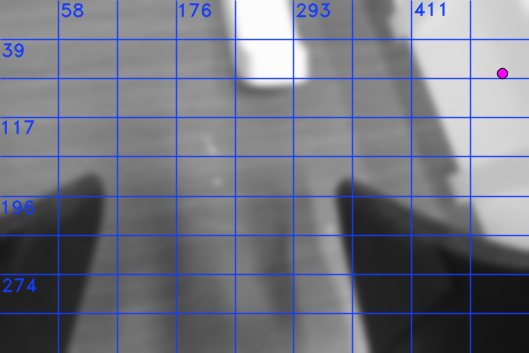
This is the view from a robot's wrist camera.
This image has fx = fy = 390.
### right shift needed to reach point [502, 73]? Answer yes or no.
yes

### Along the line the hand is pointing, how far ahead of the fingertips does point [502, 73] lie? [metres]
0.037 m

